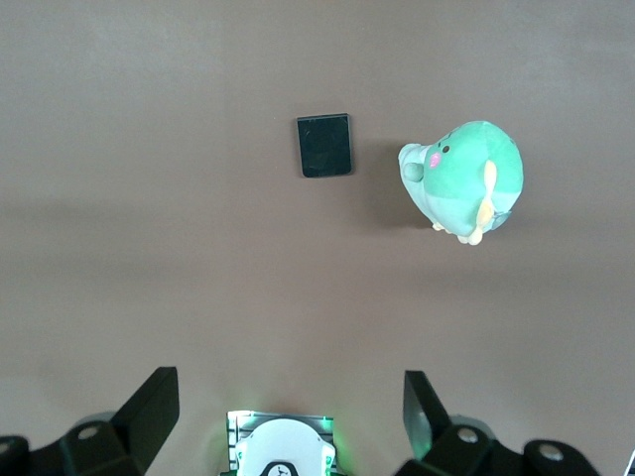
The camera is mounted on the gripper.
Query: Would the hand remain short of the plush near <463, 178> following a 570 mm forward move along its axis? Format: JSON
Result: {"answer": false}
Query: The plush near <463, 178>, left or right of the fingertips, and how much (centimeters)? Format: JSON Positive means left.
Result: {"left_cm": -15.7}
